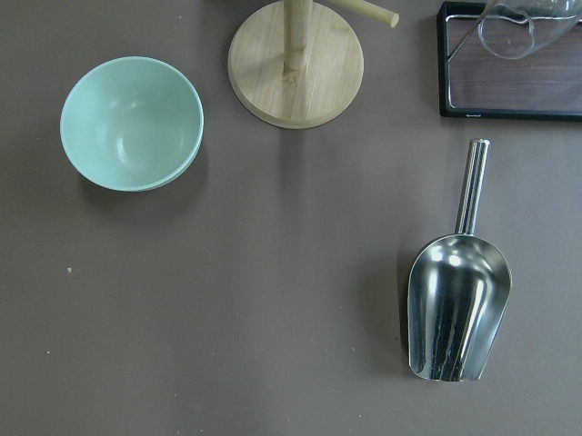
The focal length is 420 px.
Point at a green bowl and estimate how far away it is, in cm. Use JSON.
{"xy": [132, 117], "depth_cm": 44.2}
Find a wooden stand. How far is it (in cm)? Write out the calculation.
Location: (296, 58)
Edge pixels: (249, 17), (342, 111)
Apparent size = √((342 - 249)² + (111 - 17)²) = 132 px
Actual size ≈ 14.8 cm
Distance = focal length × actual size / apparent size = 420 × 14.8 / 132 = 47.1 cm
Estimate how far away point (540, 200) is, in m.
0.453
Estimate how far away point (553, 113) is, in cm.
46.0
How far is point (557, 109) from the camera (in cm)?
46.7
